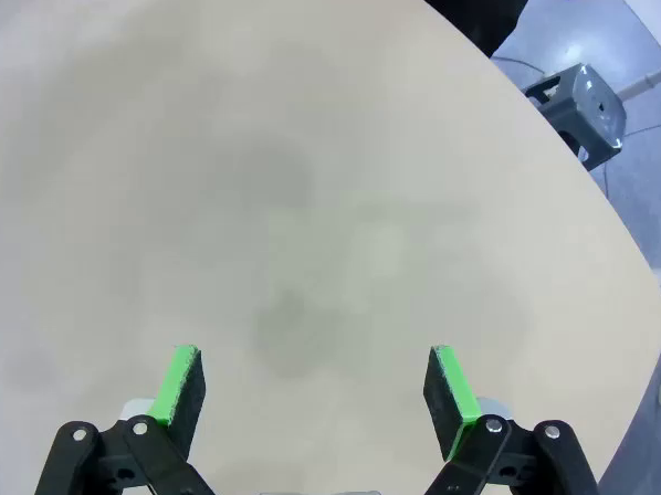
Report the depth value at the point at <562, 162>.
roughly 33.5 centimetres

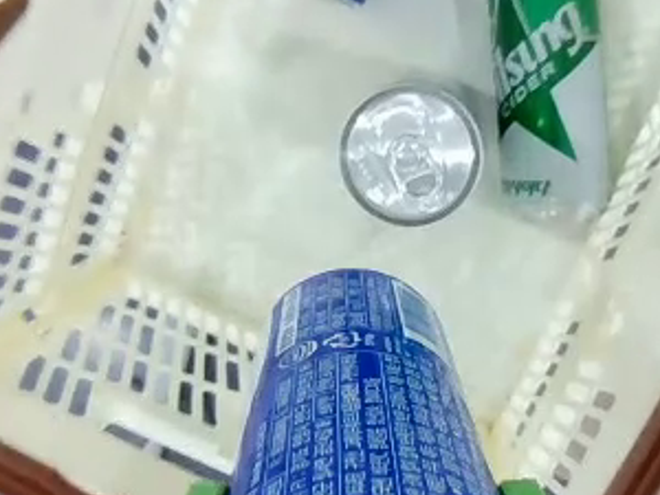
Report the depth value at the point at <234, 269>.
roughly 43.8 centimetres

